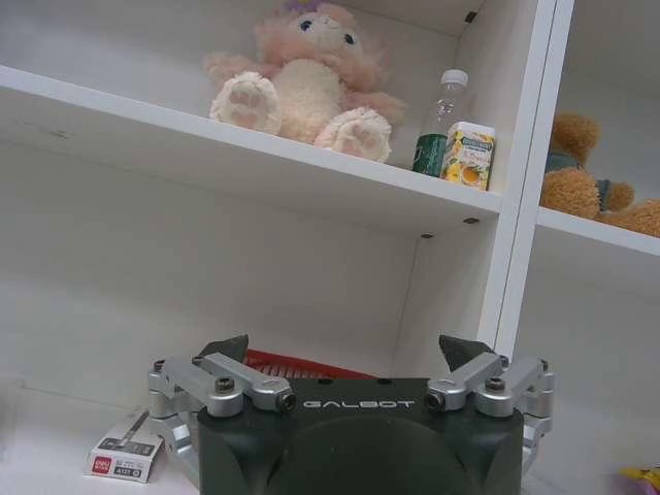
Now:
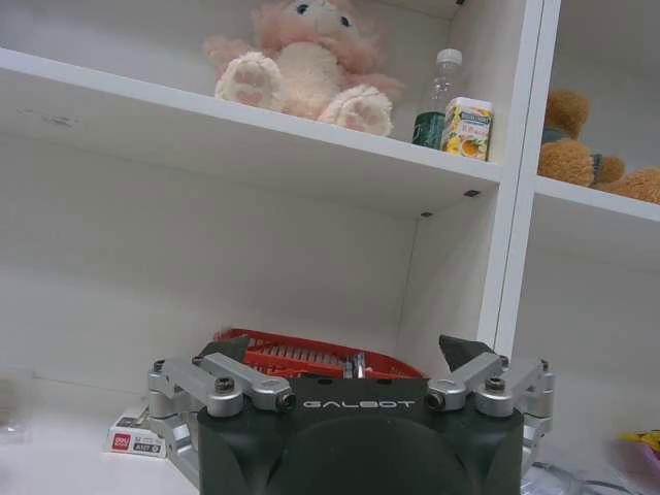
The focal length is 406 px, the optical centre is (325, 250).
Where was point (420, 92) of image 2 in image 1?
[425, 110]
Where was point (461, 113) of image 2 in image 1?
[463, 139]
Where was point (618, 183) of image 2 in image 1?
[625, 212]
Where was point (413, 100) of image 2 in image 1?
[415, 120]
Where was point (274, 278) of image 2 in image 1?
[270, 296]
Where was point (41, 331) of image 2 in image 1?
[33, 341]
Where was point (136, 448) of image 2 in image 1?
[117, 471]
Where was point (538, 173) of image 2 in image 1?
[541, 204]
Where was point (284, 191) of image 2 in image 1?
[282, 207]
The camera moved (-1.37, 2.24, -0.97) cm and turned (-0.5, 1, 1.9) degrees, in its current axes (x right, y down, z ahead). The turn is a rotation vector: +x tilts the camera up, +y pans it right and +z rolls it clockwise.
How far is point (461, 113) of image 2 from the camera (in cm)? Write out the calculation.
Match in image 1: (463, 139)
Lens distortion: small
Without the rotation = (463, 139) rotated by (0.5, -1, -1.9) degrees = (452, 131)
Parallax in y = 131 - 113 = 18 px
Pixels from centre = 131 - 250 = -119 px
Depth = (focal length × move down - pixels from centre × move ahead) / parallax = (406 × 2.24 - (-119) × (-0.97)) / 18 = (909.44 - 115.43) / 18 = 794.01 / 18 = 44.1 cm
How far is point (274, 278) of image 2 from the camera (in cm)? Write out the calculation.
Match in image 1: (270, 296)
Lens distortion: small
Without the rotation = (270, 296) rotated by (0.5, -1, -1.9) degrees = (264, 294)
Parallax in y = 294 - 278 = 16 px
Pixels from centre = 294 - 250 = 44 px
Depth = (focal length × move down - pixels from centre × move ahead) / parallax = (406 × 2.24 - 44 × (-0.97)) / 16 = (909.44 - (-42.68)) / 16 = 952.12 / 16 = 59.5 cm
